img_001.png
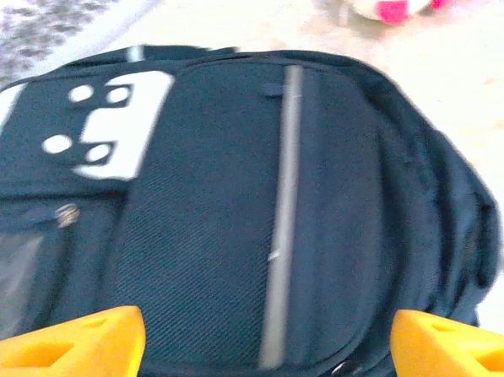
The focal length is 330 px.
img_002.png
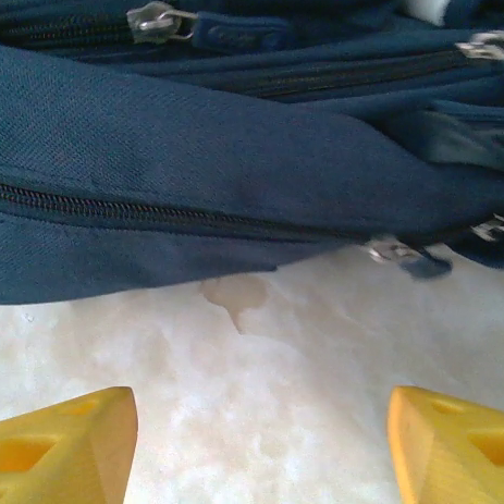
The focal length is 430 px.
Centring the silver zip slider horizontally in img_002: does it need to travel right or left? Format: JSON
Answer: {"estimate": "right"}
